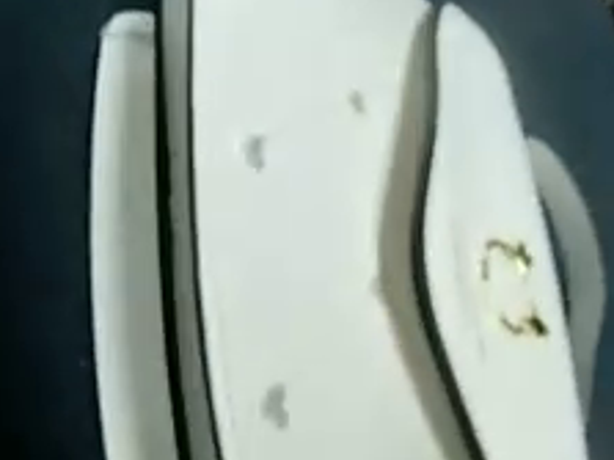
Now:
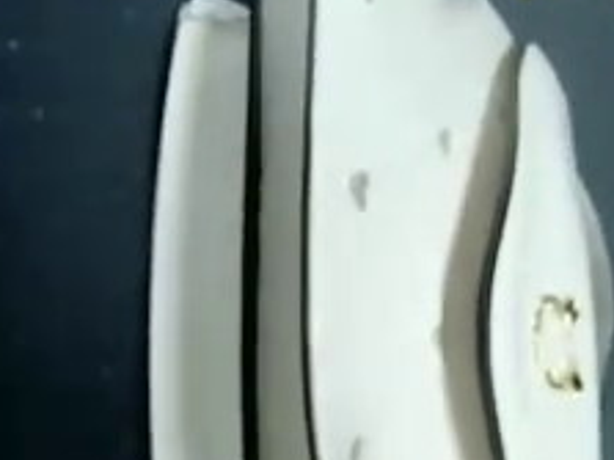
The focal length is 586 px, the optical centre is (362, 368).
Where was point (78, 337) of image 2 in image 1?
[30, 307]
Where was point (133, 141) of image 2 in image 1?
[76, 134]
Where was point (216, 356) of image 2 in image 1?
[161, 319]
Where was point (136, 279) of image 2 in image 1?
[82, 254]
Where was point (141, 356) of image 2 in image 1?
[90, 323]
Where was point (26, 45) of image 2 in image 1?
out of view
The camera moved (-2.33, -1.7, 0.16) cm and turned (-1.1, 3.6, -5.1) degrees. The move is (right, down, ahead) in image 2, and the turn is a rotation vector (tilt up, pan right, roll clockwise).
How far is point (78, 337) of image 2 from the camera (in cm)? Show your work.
Match in image 1: (30, 307)
Lens distortion: too large to triangulate
Estimated depth ≈ 11.3 cm
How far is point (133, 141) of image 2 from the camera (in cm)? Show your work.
Match in image 1: (76, 134)
Lens distortion: too large to triangulate
Estimated depth ≈ 12.5 cm
